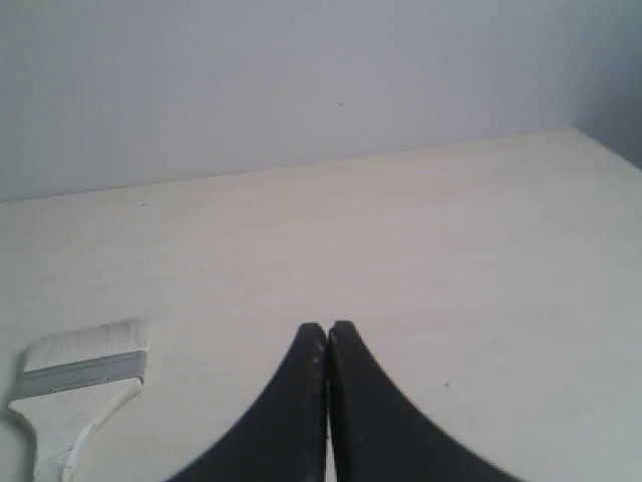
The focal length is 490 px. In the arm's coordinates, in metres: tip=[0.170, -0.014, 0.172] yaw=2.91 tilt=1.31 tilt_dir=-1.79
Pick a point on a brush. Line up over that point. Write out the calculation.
Brush: at (75, 386)
Spot straight below the gripper: below the image
Gap right in the image ≈ -0.199 m
Gap up in the image ≈ 0.164 m
Image right, in the arm's axes = (cos(yaw), sin(yaw)) = (cos(2.91), sin(2.91)) = (-0.973, 0.230)
Image up, in the arm's axes = (-sin(yaw), cos(yaw)) = (-0.230, -0.973)
Move = gap right × image right + gap up × image up = -0.199 × (-0.973, 0.230) + 0.164 × (-0.230, -0.973) = (0.156, -0.205) m
Target = tip + move = (0.170, -0.014) + (0.156, -0.205) = (0.326, -0.219) m
Distance to move = √(0.156² + (-0.205)²) = 0.258 m
Already lined up (within 0.02 m)? 0.258 ≥ 0.02, so no
